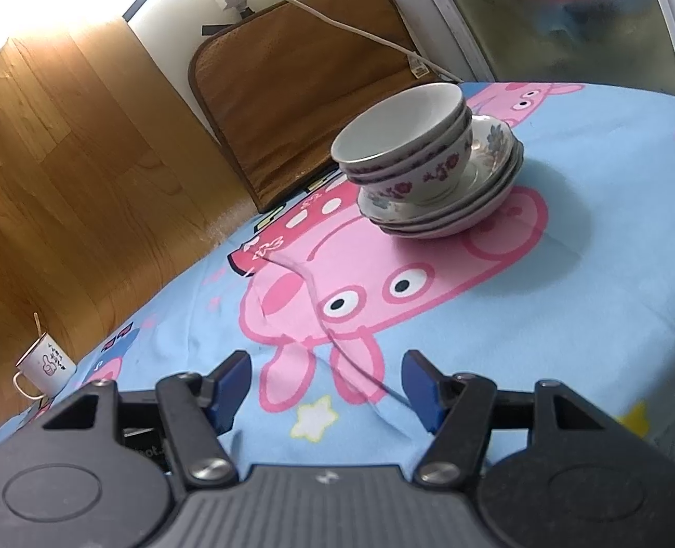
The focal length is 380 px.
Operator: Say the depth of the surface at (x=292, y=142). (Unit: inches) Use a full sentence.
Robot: Seen from the camera, the surface at (x=292, y=142) lies at a depth of 23.6 inches.
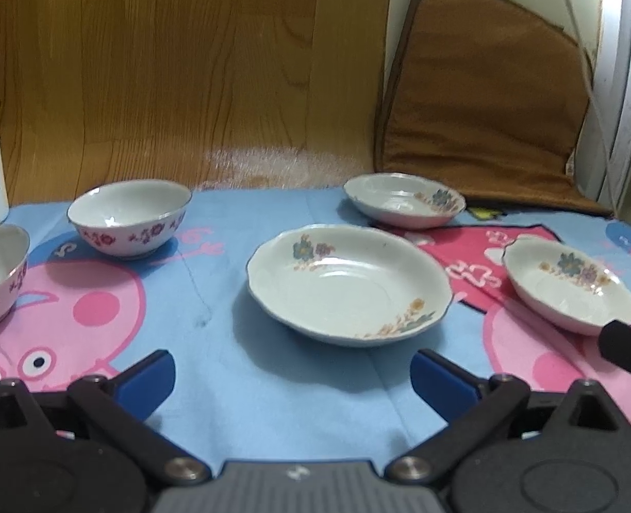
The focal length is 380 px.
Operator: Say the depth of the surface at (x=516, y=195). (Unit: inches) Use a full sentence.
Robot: Seen from the camera, the surface at (x=516, y=195) lies at a depth of 16.1 inches.
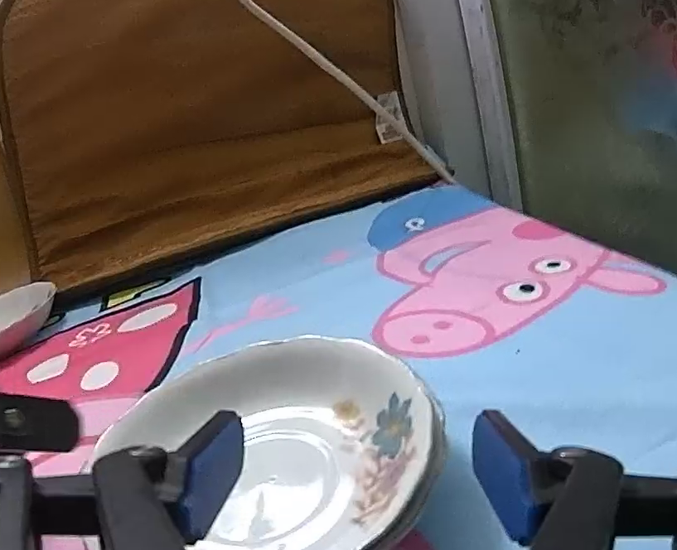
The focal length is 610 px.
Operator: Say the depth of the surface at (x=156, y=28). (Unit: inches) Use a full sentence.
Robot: Seen from the camera, the surface at (x=156, y=28) lies at a depth of 19.4 inches.
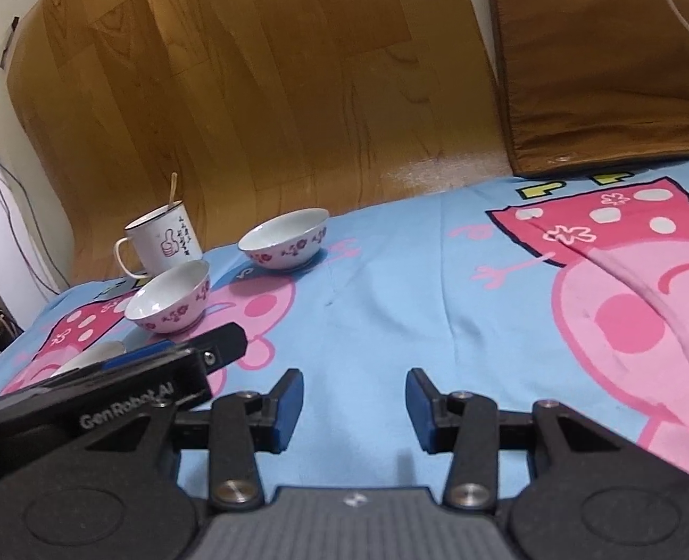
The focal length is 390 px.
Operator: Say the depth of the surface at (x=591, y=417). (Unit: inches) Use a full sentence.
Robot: Seen from the camera, the surface at (x=591, y=417) lies at a depth of 5.5 inches.
